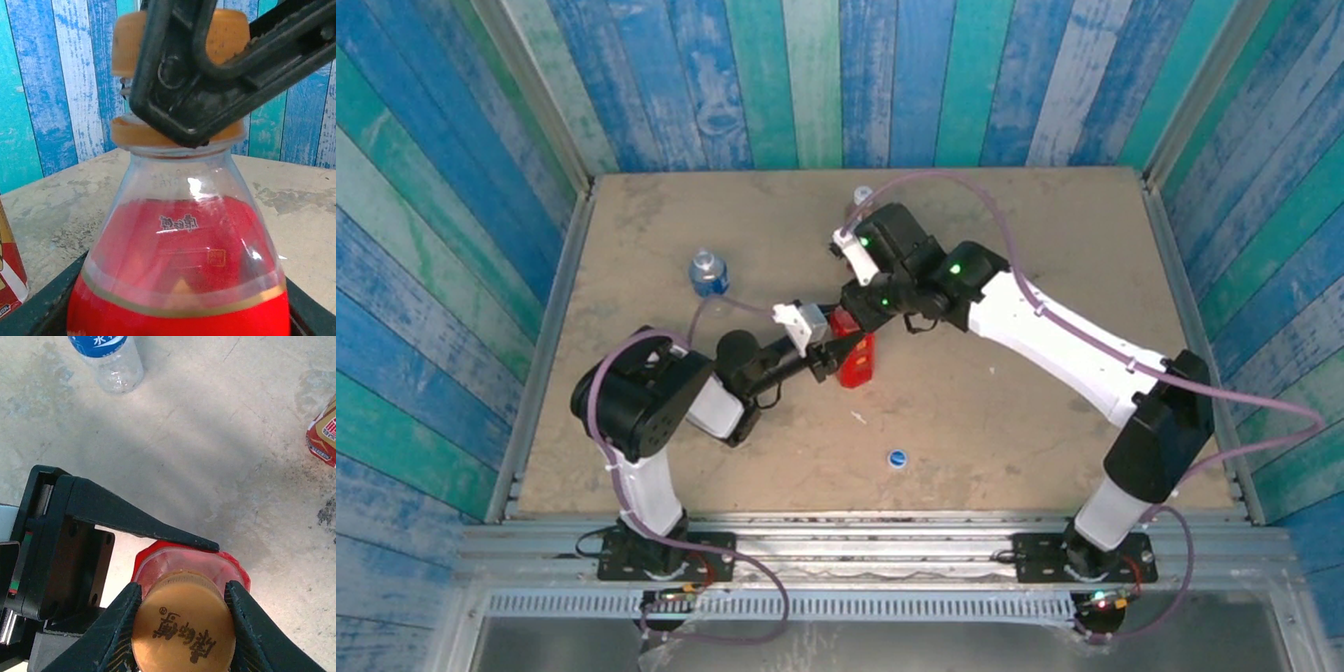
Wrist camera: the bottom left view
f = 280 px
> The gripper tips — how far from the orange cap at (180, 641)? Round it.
Close to 2 cm.
